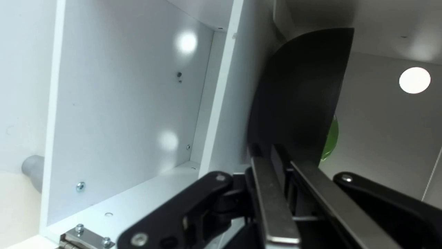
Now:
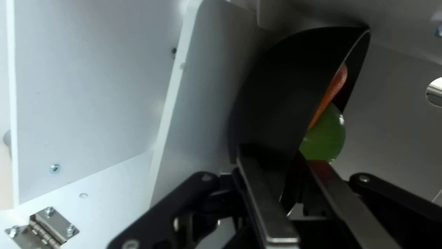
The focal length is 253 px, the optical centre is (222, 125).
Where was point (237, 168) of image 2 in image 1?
on the gripper
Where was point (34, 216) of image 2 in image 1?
[64, 236]
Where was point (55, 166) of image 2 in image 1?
[81, 183]
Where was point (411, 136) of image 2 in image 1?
[398, 124]
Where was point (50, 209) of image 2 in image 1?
[81, 226]
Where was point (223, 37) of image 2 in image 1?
[254, 22]
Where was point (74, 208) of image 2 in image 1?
[102, 225]
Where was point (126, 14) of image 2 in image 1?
[144, 38]
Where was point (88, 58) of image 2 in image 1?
[114, 75]
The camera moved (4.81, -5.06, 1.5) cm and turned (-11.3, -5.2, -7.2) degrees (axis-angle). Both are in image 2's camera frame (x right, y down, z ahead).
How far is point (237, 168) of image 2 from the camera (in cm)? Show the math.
In image 1: it moves with the camera, so can't triangulate
Depth by eye ≈ 13.0 cm
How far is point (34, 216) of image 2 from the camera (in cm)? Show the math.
In image 1: (64, 236)
Lens distortion: small
With the camera's turn undone = (64, 236) rotated by (11.3, 5.2, 7.2) degrees = (93, 160)
Parallax in x = 93 − 34 = 59 px
Pixels from centre = 93 − 222 = -129 px
Depth = (focal length × move right − pixels from centre × move ahead) ÷ parallax = (253 × 4.81 − (-129) × 1.5) ÷ 59 = (1216.93 − (-193.5)) ÷ 59 = 1410.43 ÷ 59 = 23.9 cm
